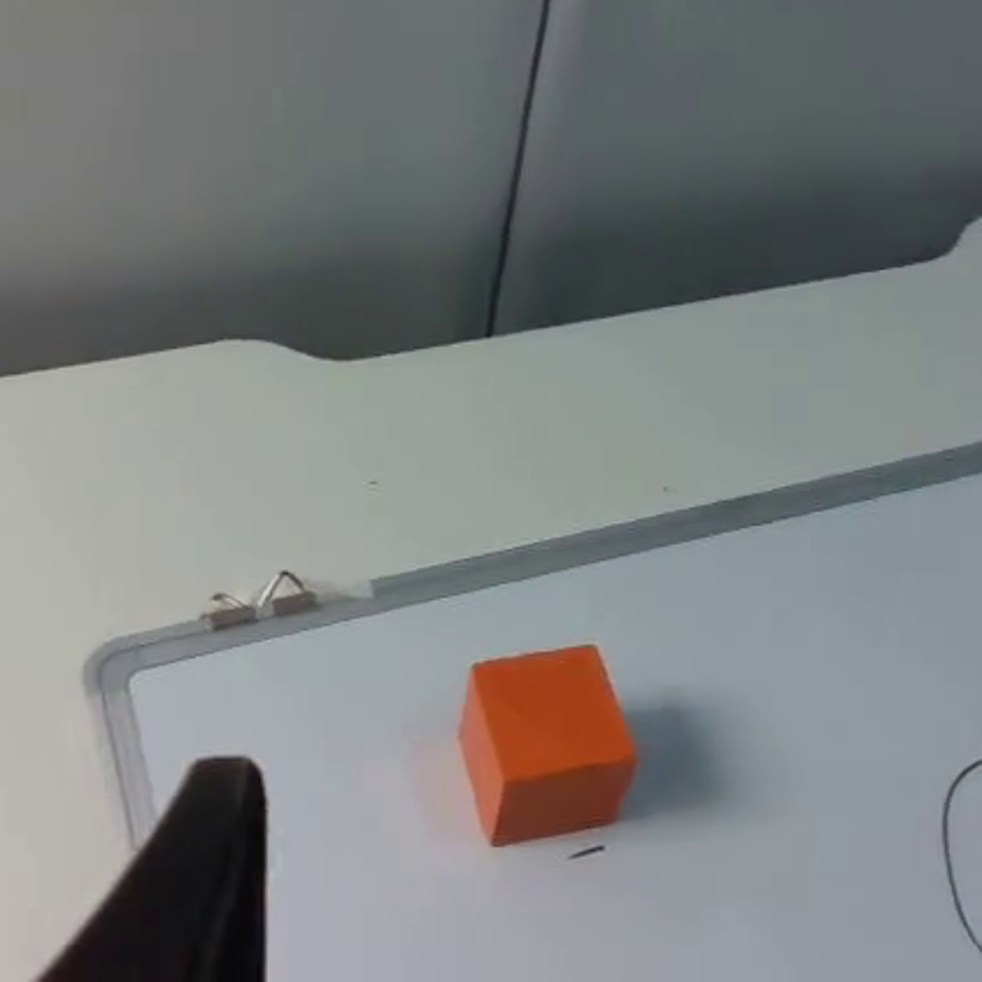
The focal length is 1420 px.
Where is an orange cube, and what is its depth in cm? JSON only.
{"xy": [545, 738], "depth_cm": 50.4}
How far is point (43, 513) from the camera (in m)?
0.648
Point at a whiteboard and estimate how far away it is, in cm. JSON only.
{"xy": [815, 669], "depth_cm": 59.4}
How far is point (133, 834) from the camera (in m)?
0.539
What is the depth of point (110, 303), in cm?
75.3
